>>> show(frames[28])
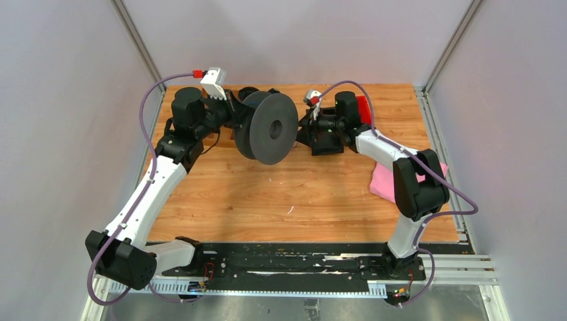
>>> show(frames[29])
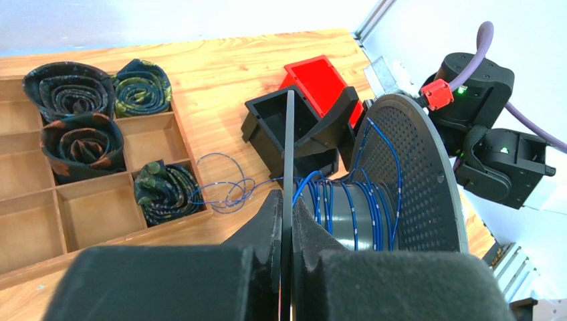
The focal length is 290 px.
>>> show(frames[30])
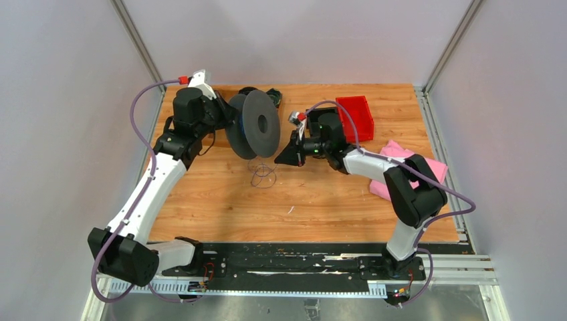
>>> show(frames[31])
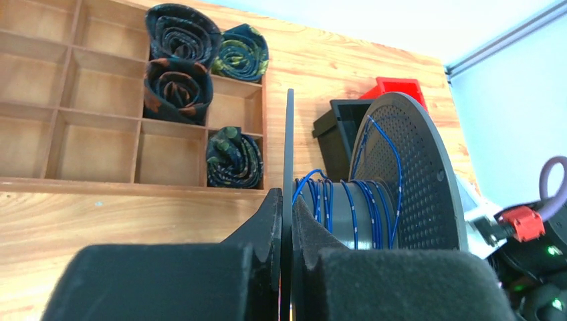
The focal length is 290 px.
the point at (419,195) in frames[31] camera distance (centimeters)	14
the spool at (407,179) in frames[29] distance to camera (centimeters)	15
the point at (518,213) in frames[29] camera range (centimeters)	72
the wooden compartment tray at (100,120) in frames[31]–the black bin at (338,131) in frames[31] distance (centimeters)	33
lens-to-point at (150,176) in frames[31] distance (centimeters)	39
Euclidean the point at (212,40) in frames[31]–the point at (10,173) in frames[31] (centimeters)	29
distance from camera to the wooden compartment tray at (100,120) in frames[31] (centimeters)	36
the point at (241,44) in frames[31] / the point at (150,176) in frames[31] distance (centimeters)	25
